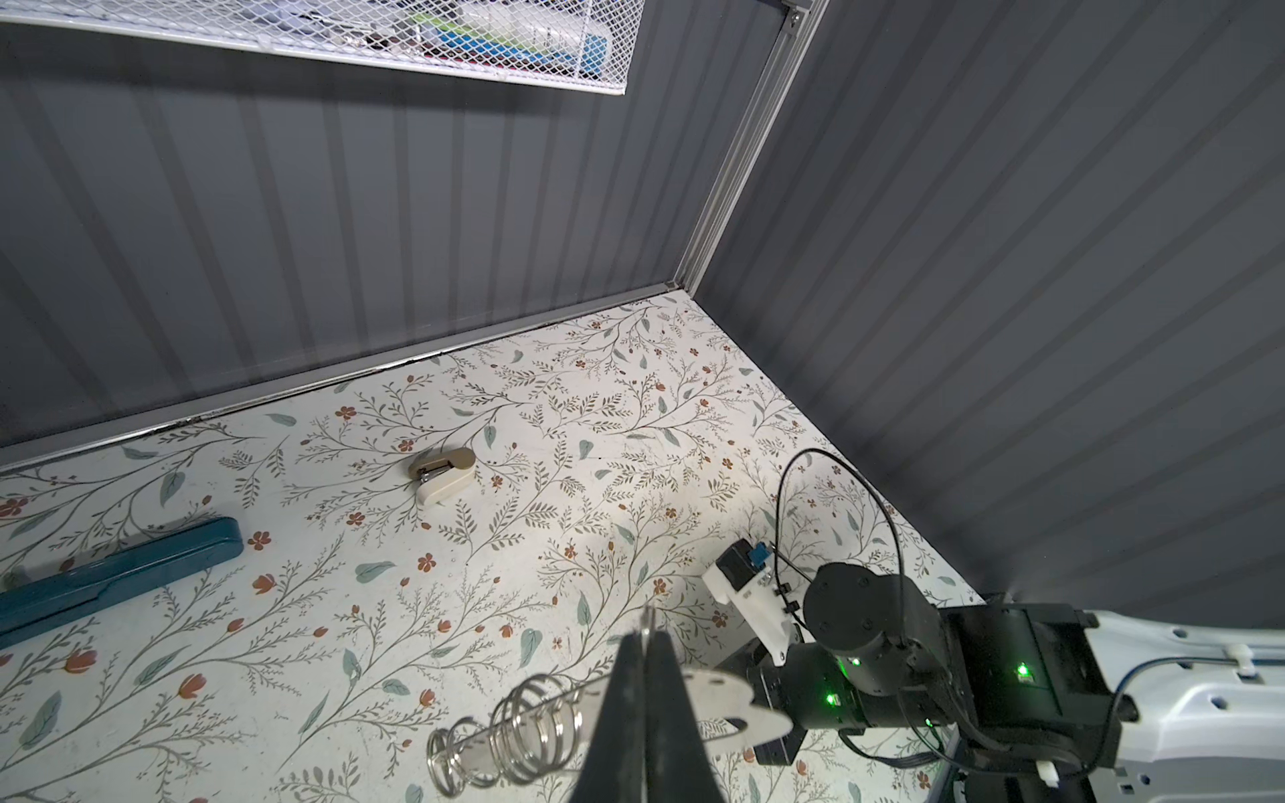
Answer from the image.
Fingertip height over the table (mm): 375
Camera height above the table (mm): 474
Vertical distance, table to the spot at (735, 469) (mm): 0
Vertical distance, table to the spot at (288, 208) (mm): 180
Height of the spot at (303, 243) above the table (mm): 144
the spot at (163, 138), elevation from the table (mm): 238
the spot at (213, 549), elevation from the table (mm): 23
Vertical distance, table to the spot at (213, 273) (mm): 122
